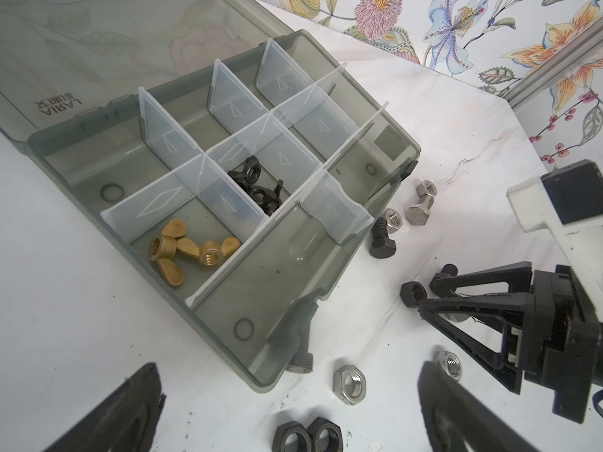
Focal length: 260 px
Operator: need width of the silver nut at x=348, y=376
I need it in centimeters. Leave out the unit.
Robot: 2.7
